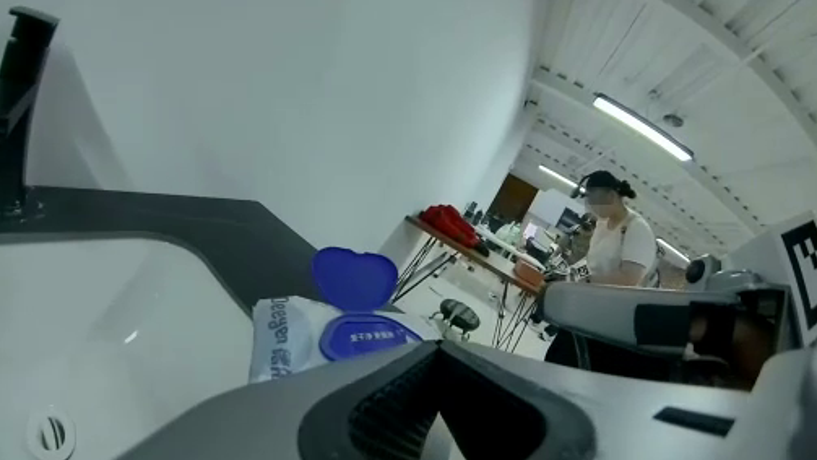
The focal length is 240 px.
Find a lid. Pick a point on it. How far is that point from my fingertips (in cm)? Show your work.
Where the fingertips would meet: at (447, 338), depth ≈ 11.0 cm
Lid: at (354, 280), depth ≈ 27.7 cm
Ahead = object depth - fingertip depth = 27.7 - 11.0 = 16.7 cm
Right of the fingertips ≈ -9.7 cm
Down from the fingertips ≈ 1.1 cm
Straight-line distance = sqrt(ahead^2 + right^2 + down^2) = sqrt(16.7^2 + (-9.7)^2 + 1.1^2) = 19.3 cm
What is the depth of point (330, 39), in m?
0.380
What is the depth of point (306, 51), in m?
0.351
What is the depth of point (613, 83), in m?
2.230
